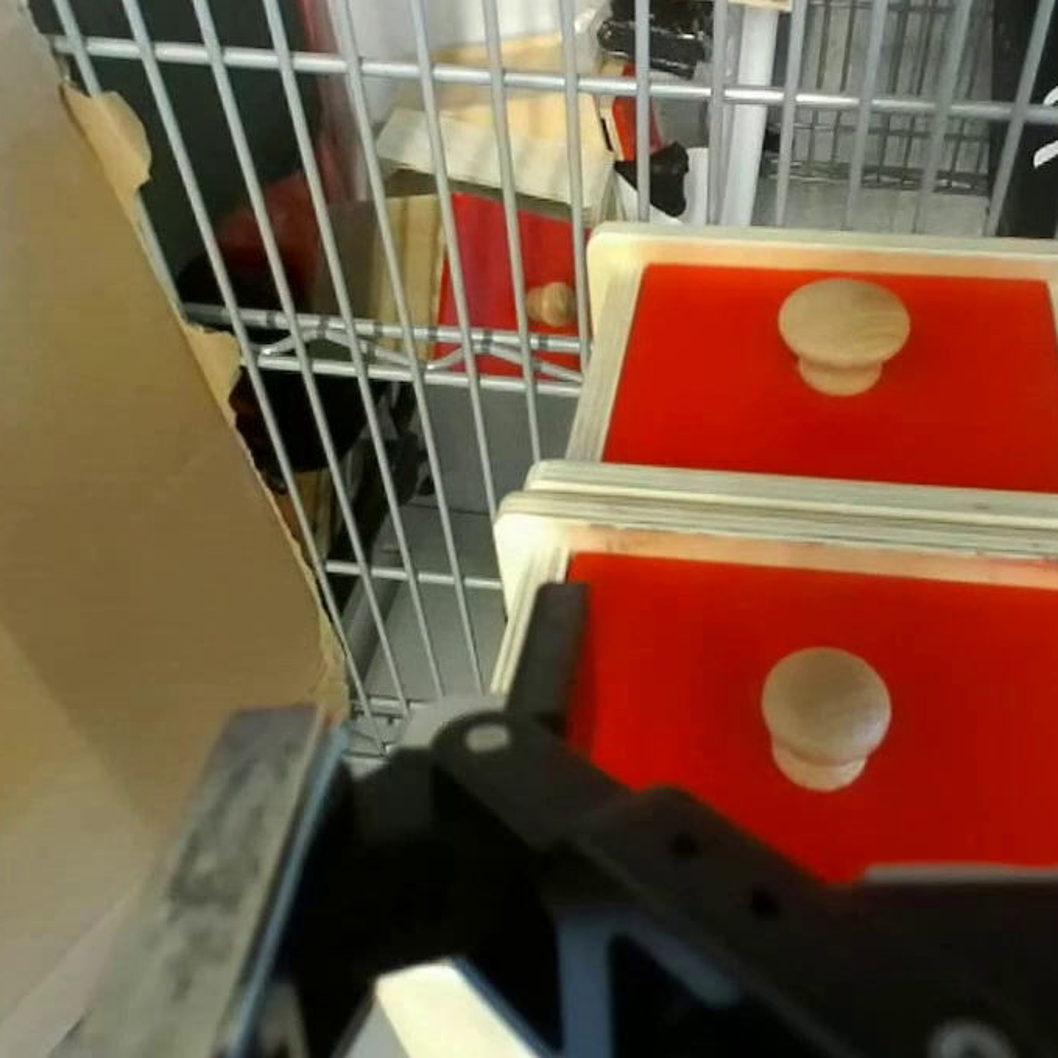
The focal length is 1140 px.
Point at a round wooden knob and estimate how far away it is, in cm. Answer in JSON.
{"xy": [845, 320], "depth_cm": 28.9}
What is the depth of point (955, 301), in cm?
31.9
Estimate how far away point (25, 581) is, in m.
0.360
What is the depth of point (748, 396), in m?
0.296
